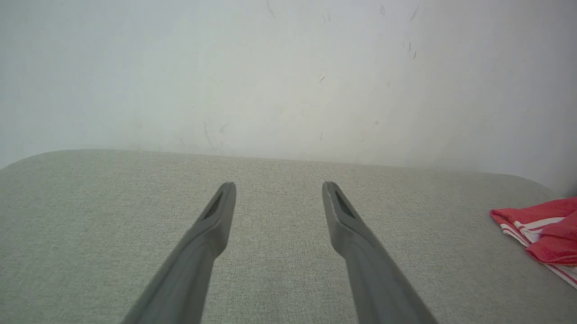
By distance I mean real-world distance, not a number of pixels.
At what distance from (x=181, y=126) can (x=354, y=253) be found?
500 mm

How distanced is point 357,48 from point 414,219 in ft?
1.076

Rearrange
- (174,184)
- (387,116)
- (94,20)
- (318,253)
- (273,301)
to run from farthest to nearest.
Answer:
(387,116) > (94,20) > (174,184) > (318,253) > (273,301)

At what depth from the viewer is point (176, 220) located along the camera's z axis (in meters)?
0.246

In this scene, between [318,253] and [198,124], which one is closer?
[318,253]

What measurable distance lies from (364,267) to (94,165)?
0.409 meters

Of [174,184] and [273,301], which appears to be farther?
[174,184]

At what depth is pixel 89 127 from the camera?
0.474m

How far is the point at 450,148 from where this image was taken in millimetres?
590

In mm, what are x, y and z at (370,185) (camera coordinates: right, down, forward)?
(126, 44, 334)

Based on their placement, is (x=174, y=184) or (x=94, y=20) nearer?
(x=174, y=184)

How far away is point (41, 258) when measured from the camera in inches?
7.54

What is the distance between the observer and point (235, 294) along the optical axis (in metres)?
0.184

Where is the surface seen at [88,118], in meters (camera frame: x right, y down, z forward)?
(-0.421, -0.079, 0.462)

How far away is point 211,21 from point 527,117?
79.6 cm

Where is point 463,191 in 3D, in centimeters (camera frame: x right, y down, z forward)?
(28.0, 5.7, 34.5)

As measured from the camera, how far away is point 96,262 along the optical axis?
0.195 m

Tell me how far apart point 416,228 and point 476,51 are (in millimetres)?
435

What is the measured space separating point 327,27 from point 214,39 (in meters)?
0.206

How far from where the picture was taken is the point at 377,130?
537mm

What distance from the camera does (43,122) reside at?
45.8 cm

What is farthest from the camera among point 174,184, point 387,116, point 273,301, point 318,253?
point 387,116

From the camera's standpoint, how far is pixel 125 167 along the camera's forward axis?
0.330 metres
